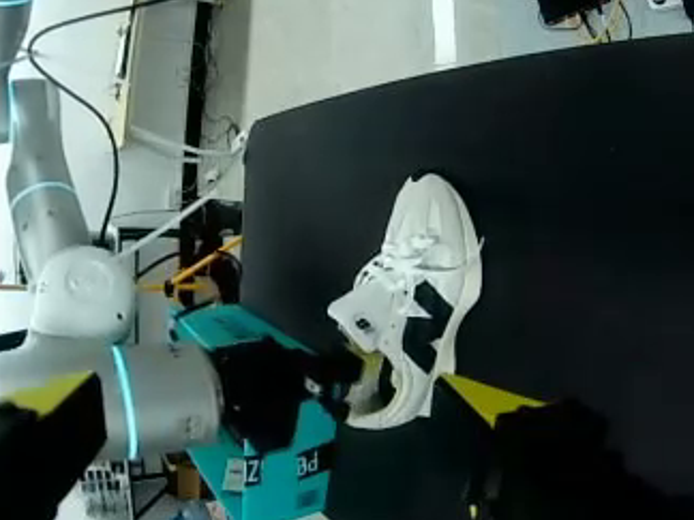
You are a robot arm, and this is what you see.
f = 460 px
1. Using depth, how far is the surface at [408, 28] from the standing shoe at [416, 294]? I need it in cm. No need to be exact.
Approx. 142 cm
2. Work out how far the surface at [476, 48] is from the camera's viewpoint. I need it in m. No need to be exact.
Approx. 1.30 m
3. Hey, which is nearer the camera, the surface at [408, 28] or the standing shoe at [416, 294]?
The standing shoe at [416, 294]
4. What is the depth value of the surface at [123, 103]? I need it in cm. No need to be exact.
Approx. 249 cm
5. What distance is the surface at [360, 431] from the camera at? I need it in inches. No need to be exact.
Approx. 25 in
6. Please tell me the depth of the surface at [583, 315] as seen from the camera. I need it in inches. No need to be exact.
Approx. 15 in
